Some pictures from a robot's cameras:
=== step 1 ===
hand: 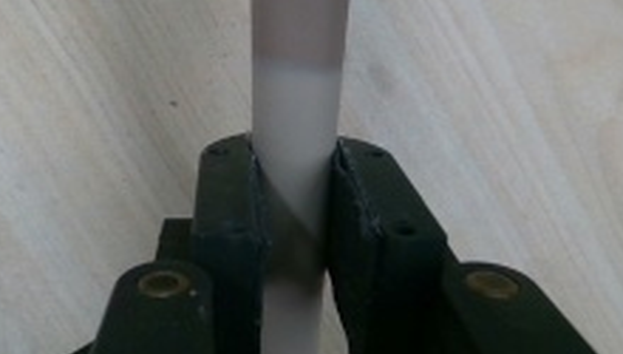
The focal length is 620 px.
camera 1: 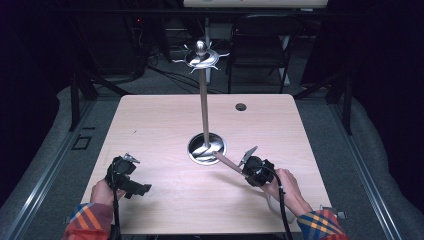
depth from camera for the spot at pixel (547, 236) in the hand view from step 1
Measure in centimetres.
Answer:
16.6 cm.
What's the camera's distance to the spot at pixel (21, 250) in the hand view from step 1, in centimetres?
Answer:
13.1 cm.
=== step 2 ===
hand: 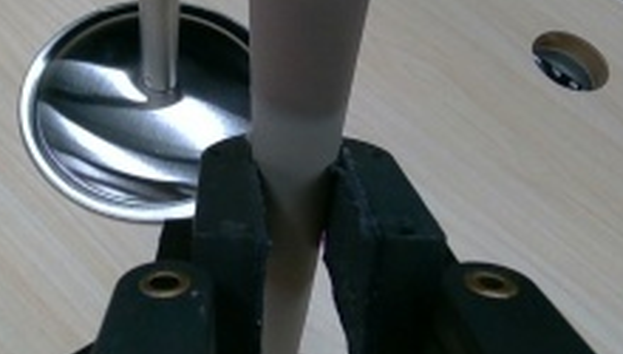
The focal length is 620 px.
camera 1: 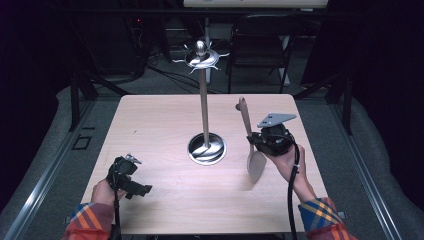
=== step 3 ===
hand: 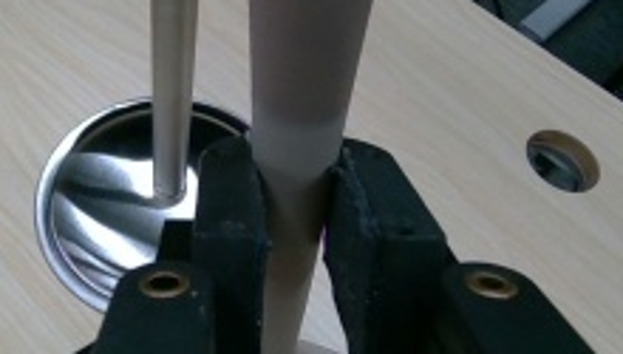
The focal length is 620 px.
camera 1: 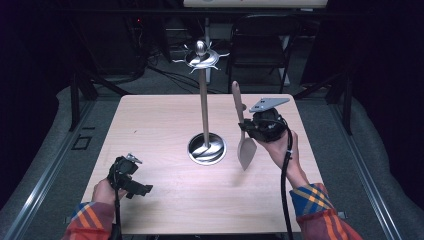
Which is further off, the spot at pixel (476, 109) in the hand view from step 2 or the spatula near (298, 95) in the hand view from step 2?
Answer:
The spot at pixel (476, 109) in the hand view from step 2.
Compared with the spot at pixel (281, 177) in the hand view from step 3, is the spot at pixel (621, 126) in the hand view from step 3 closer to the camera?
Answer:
No.
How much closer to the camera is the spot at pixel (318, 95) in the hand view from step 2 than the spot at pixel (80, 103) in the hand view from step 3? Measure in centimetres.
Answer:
29.1 cm.
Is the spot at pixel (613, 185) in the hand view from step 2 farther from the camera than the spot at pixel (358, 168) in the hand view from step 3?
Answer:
Yes.
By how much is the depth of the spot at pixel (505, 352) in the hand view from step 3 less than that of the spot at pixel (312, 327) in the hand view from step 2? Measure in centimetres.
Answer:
22.5 cm.
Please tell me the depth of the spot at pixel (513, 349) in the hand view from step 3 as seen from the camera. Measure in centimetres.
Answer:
6.4 cm.
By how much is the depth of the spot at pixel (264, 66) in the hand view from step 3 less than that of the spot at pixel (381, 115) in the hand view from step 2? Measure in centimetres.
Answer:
27.6 cm.
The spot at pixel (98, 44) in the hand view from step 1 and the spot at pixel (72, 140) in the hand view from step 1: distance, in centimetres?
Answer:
2.3 cm.
